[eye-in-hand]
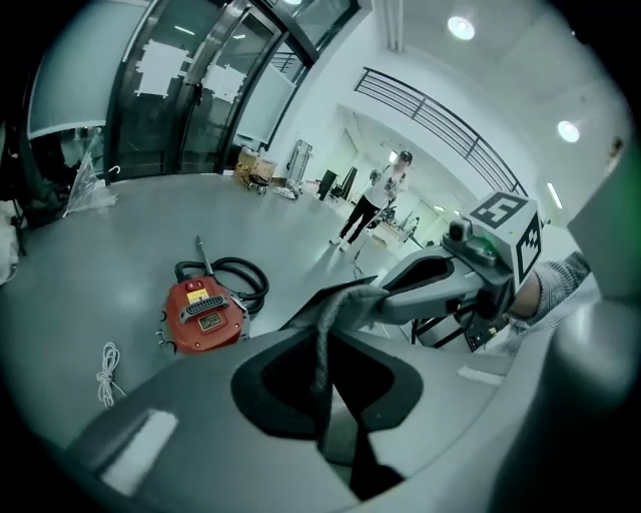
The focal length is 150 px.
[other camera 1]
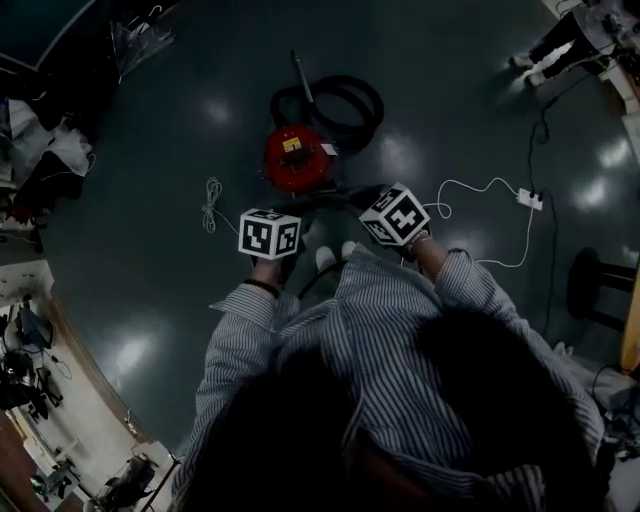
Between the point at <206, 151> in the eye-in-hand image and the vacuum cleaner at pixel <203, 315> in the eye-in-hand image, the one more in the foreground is the vacuum cleaner at pixel <203, 315> in the eye-in-hand image.
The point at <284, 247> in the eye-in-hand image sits 1.57 meters from the camera.
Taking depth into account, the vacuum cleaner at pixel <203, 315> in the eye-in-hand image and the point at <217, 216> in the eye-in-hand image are 1.35 meters apart.
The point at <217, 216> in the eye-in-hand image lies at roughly 1.35 meters from the camera.
